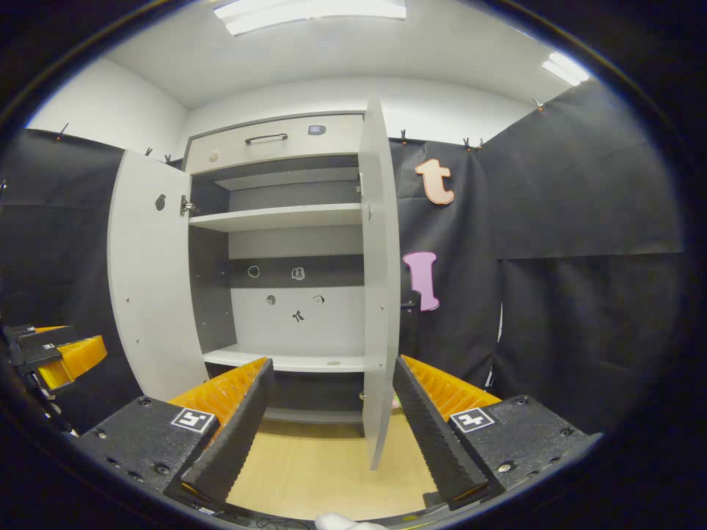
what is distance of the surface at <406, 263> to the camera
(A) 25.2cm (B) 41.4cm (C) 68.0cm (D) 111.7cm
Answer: (D)
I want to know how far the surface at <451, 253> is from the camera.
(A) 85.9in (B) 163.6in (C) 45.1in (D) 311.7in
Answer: (C)
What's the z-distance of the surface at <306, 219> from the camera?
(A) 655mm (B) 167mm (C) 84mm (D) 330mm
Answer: (A)
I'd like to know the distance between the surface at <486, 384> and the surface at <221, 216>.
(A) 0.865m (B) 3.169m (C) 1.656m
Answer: (C)
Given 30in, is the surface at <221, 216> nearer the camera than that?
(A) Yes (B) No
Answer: (A)
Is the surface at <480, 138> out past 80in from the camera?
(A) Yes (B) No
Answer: (B)
